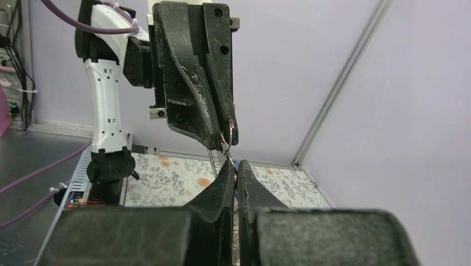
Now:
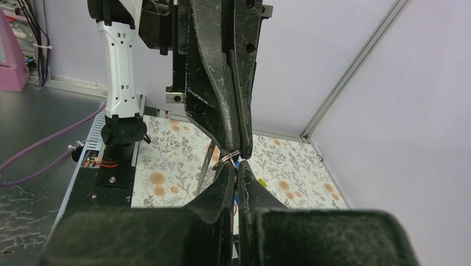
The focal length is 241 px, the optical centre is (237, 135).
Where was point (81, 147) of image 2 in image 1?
[64, 188]
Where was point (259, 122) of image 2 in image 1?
[249, 155]
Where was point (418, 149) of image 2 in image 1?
[408, 162]
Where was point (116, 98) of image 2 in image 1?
[103, 132]
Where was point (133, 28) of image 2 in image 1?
[119, 65]
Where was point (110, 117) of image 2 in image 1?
[97, 152]
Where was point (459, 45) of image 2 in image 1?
[424, 64]
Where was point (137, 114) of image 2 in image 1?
[125, 148]
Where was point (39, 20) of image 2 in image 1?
[26, 66]
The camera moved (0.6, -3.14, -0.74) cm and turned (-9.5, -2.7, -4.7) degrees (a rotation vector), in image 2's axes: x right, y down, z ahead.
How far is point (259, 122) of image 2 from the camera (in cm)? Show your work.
In image 1: (249, 155)
Lens distortion: small
With the camera's turn undone = (249, 155) rotated by (9.5, 2.7, 4.7) degrees = (260, 116)
Shift in y = 116 − 122 = -6 px, too small to triangulate
Estimated depth ≈ 104.9 cm
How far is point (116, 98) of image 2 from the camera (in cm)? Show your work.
In image 1: (103, 132)
Lens distortion: small
With the camera's turn undone = (103, 132) rotated by (9.5, 2.7, 4.7) degrees = (117, 82)
Shift in y = 82 − 98 = -16 px
Pixels from centre = 82 − 135 = -53 px
Depth = (focal length × move down − pixels from centre × move ahead) ÷ shift = (241 × (-3.14) − (-53) × (-0.74)) ÷ (-16) = (-756.74 − 39.22) ÷ (-16) = -795.96 ÷ (-16) = 49.7 cm
